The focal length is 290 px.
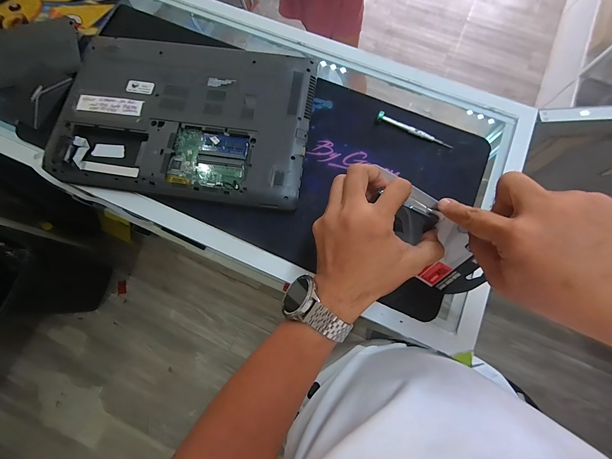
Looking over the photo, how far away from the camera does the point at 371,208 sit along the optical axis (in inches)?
10.71

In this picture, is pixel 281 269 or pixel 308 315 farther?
pixel 281 269

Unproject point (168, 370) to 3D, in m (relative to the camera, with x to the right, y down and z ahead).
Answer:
(-0.603, 0.617, 1.278)

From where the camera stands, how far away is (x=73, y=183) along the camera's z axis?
0.424m

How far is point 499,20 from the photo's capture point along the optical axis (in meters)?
1.881

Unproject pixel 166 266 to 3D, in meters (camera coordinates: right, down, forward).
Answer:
(-0.652, 0.173, 1.364)

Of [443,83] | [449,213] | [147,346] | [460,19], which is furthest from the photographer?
[460,19]

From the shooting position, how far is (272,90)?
17.51 inches

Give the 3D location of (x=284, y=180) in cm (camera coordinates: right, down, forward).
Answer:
(-3.1, -6.9, 41.0)

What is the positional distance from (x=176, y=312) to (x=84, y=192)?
1026 millimetres

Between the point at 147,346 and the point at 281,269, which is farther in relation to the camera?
the point at 147,346

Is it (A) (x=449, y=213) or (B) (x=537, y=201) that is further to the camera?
(A) (x=449, y=213)

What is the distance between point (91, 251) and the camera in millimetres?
1318

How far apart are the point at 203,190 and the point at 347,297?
257mm

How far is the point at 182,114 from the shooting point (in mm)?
438

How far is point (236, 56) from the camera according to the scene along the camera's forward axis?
46.1 cm

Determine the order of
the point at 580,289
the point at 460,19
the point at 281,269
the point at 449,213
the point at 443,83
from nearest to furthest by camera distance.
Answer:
the point at 580,289 → the point at 449,213 → the point at 281,269 → the point at 443,83 → the point at 460,19

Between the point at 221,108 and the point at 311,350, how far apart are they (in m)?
0.364

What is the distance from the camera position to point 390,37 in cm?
185.7

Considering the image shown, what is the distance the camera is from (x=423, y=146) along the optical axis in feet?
1.463

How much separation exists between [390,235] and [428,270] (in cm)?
14.1

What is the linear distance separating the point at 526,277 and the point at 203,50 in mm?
518

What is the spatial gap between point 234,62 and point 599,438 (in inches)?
76.67
